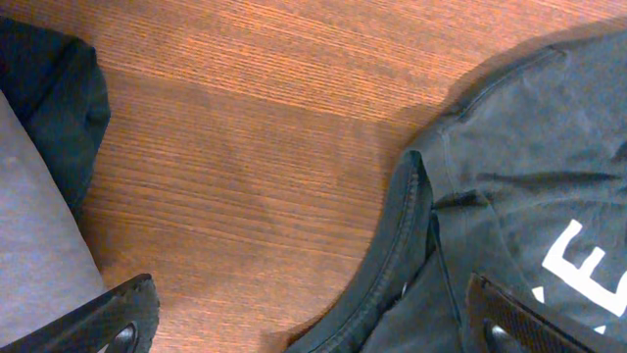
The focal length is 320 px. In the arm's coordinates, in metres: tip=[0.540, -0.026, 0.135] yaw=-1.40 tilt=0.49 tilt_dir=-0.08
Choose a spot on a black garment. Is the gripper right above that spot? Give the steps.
Black garment: pixel (53, 86)
Where the gripper would land: (287, 227)
Gap right in the image ≈ -0.128 m
Gap up in the image ≈ 0.083 m
Image right, in the arm's axes = (cos(yaw), sin(yaw)) = (cos(-1.40), sin(-1.40)) = (0.170, -0.985)
Image up, in the arm's axes = (-sin(yaw), cos(yaw)) = (0.985, 0.170)
Move = gap right · image right + gap up · image up = -0.128 · (0.170, -0.985) + 0.083 · (0.985, 0.170) = (0.060, 0.140) m
New position = tip + move = (0.540, -0.026) + (0.060, 0.140) = (0.600, 0.114) m
Length of the move = √(0.060² + 0.140²) = 0.152 m
Lined up (within 0.02 m)? 0.152 ≥ 0.02, so no
